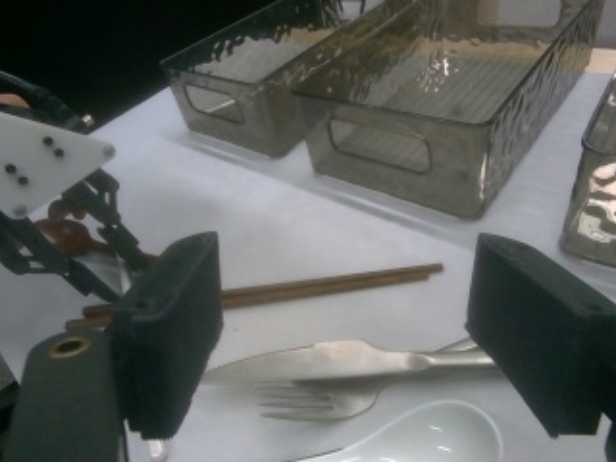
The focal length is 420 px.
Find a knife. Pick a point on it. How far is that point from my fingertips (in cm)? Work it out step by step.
Where the fingertips would meet: at (340, 255), depth ≈ 11.2 cm
Knife: at (345, 359), depth ≈ 21.7 cm
Forward = object depth - fingertip depth = 21.7 - 11.2 = 10.5 cm
Right of the fingertips ≈ 1.1 cm
Down from the fingertips ≈ 6.0 cm
Distance = √(forward² + right² + down²) = √(10.5² + 1.1² + 6.0²) = 12.1 cm
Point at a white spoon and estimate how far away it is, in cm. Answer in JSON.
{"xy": [445, 432], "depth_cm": 18.4}
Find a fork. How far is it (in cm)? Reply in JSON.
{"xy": [318, 399], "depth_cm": 21.5}
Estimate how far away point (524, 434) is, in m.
0.19
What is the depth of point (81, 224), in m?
0.36
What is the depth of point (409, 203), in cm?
31.4
